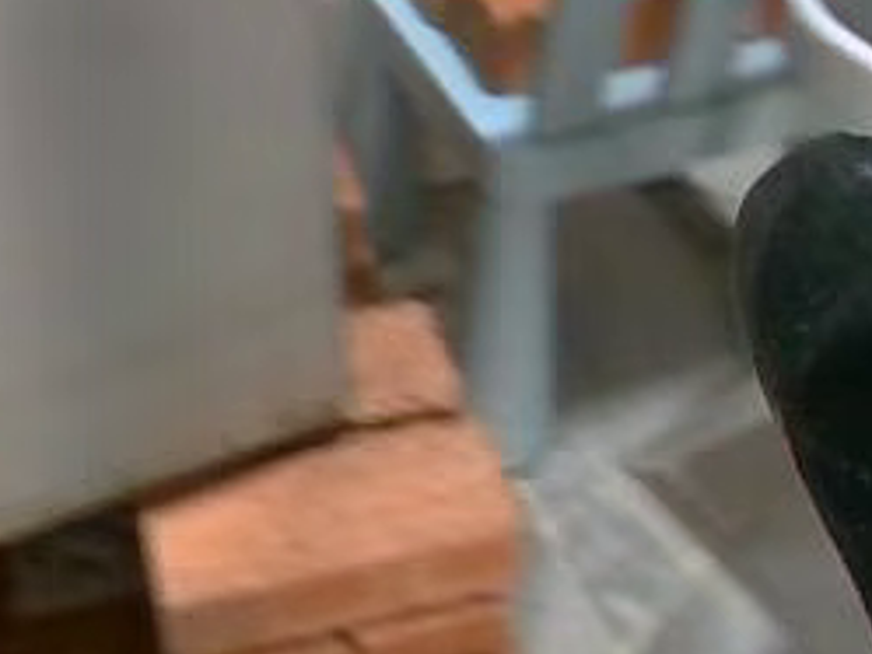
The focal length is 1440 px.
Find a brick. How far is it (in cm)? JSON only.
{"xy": [379, 522], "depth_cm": 80.9}
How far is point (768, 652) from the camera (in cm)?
91.9
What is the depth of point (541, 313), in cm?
97.7
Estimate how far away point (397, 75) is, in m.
1.018
